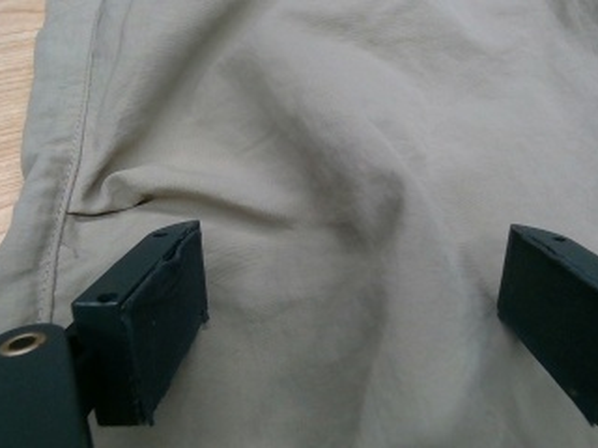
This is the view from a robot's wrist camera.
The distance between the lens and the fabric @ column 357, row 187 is 9.8 centimetres.
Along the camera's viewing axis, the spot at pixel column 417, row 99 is 12.0 centimetres out.
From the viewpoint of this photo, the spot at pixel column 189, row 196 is 9.9 centimetres away.
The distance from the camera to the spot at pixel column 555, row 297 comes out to 7.1 centimetres.
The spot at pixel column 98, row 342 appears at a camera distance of 6.2 centimetres.
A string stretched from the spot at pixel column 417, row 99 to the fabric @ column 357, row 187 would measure 4.2 centimetres.
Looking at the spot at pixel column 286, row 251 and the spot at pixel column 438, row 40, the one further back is the spot at pixel column 438, row 40.
